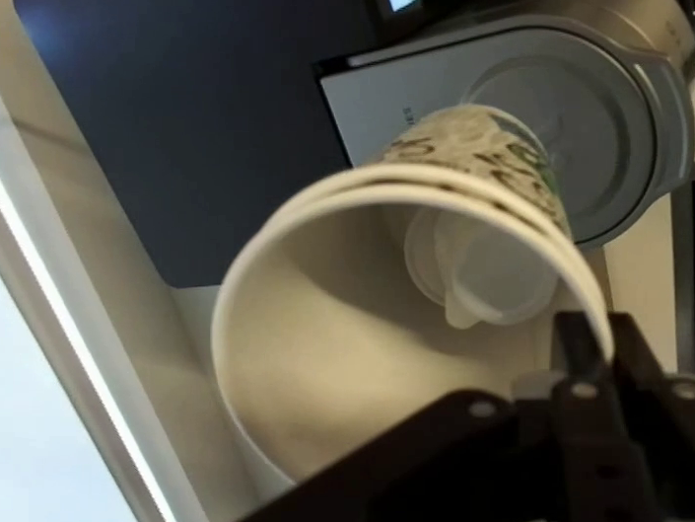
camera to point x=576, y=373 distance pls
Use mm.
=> 132 mm
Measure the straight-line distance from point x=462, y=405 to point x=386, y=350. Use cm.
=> 9.3 cm
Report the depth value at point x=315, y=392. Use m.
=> 0.196 m
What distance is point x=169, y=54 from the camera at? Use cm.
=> 41.7 cm
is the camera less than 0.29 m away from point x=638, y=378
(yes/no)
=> yes
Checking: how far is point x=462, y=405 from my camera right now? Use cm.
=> 11.7 cm
